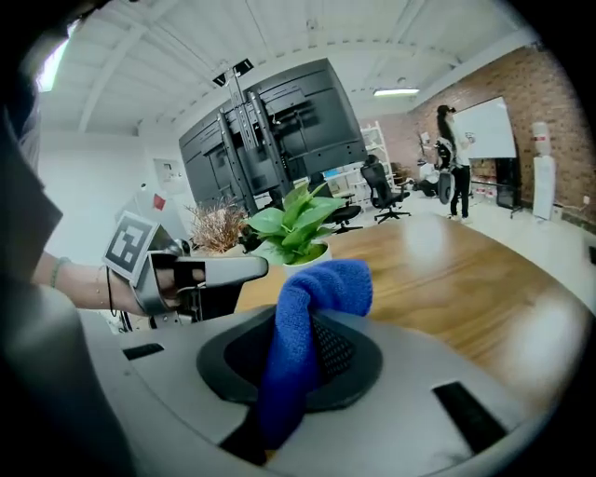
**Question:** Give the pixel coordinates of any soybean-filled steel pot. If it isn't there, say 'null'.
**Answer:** null

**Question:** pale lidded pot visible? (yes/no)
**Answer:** no

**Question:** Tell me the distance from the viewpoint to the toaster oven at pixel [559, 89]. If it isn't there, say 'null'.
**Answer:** null

